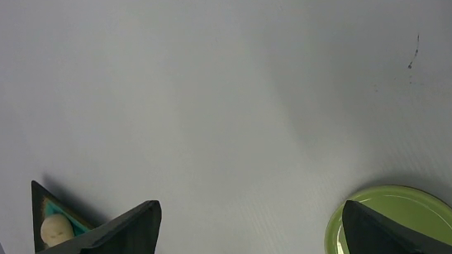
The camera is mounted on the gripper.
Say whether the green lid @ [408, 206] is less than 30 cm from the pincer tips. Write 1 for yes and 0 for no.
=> 1
